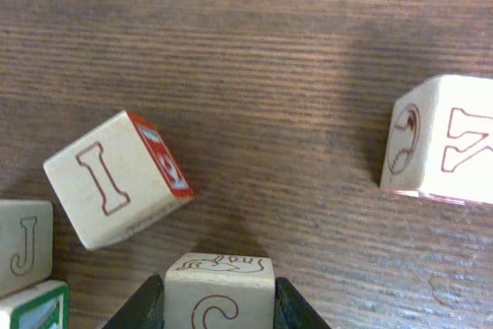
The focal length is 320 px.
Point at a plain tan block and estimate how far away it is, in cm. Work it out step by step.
Pixel: (217, 285)
Edge pixels: (164, 303), (274, 305)
Size in the image = sqrt((274 - 164)^2 + (305 - 303)^2) = 110 px
Real size: about 2.8 cm
Distance from the camera = focal length * real size / size in the image = 320 * 2.8 / 110 = 8.1 cm
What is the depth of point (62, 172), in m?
0.093
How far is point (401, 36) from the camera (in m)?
0.112
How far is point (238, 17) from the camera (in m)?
0.120
